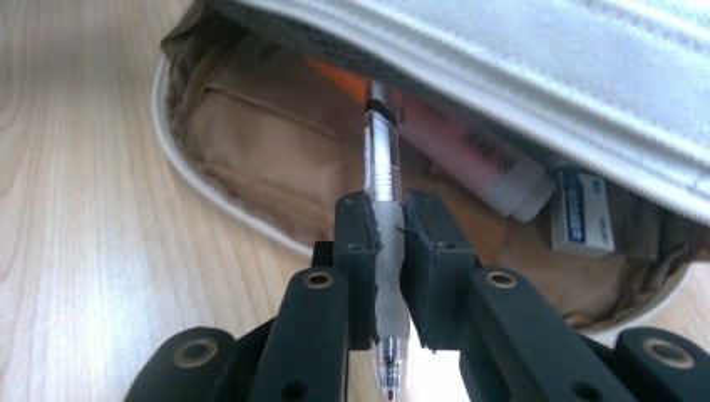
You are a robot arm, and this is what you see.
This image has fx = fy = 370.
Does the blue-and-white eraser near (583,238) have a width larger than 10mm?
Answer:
yes
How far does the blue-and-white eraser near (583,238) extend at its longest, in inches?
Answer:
1.3in
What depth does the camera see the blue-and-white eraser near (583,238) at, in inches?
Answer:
5.2in
